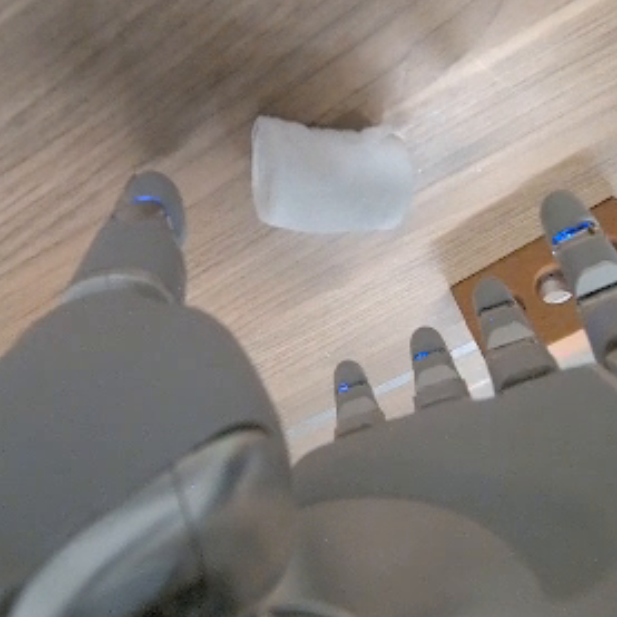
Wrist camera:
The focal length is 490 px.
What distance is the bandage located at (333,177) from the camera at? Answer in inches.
~6 in
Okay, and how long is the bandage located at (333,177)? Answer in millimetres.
~57 mm
